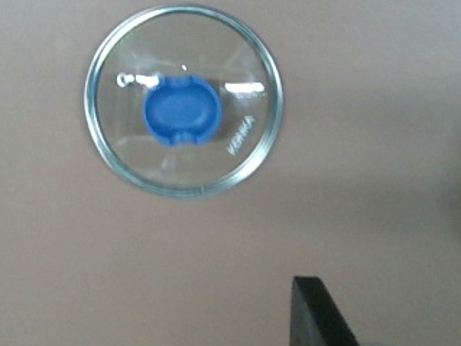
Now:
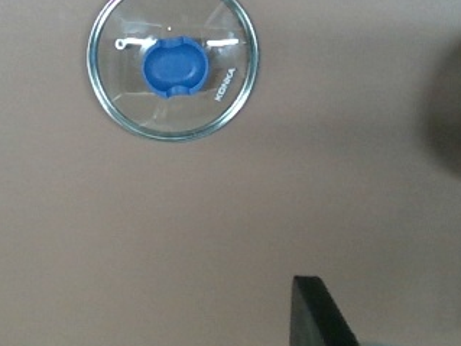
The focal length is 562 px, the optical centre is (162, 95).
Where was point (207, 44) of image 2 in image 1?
[224, 87]
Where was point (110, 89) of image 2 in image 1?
[109, 130]
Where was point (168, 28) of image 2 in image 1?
[182, 66]
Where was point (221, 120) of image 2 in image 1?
[235, 178]
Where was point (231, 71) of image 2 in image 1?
[250, 121]
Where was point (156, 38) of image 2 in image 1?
[163, 75]
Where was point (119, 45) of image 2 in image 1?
[121, 81]
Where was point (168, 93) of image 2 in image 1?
[171, 140]
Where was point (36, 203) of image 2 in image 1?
[17, 256]
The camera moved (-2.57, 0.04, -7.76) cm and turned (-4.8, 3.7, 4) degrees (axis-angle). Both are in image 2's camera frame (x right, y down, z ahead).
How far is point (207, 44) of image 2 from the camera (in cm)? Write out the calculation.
Match in image 1: (224, 87)
Lens distortion: small
With the camera's turn undone = (224, 87) rotated by (4.8, -3.7, -4) degrees = (185, 37)
Parallax in x = 185 - 207 = -22 px
Pixels from centre = 185 - 162 = 23 px
Depth = (focal length * move right - pixels from centre * move ahead) / parallax = (562 * (-2.57) - 23 * (-7.76)) / (-22) = (-1444.34 - (-178.48)) / (-22) = -1265.86 / (-22) = 57.5 cm
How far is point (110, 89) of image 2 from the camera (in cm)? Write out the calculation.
Match in image 1: (109, 130)
Lens distortion: small
With the camera's turn undone = (109, 130) rotated by (4.8, -3.7, -4) degrees = (73, 88)
Parallax in x = 73 - 110 = -37 px
Pixels from centre = 73 - 162 = -89 px
Depth = (focal length * move right - pixels from centre * move ahead) / parallax = (562 * (-2.57) - (-89) * (-7.76)) / (-37) = (-1444.34 - 690.64) / (-37) = -2134.98 / (-37) = 57.7 cm
